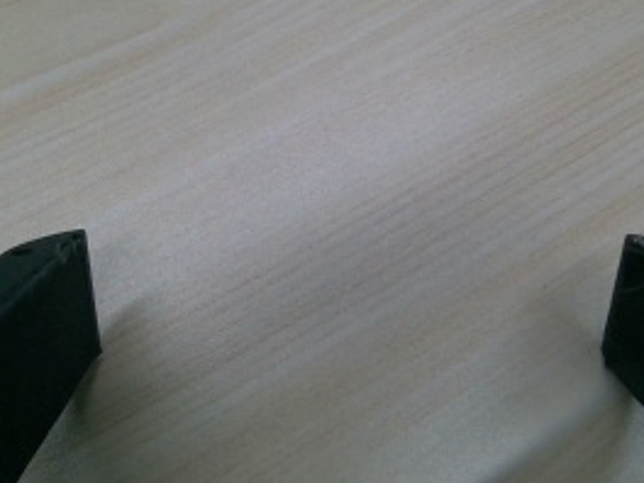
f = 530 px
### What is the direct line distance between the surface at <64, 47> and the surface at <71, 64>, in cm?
~0.6 cm

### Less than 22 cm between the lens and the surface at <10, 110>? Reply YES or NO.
YES

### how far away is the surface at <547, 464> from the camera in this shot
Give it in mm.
~104 mm

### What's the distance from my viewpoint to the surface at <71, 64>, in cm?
~13.2 cm

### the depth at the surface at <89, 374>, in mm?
~106 mm

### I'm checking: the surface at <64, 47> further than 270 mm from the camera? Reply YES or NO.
NO

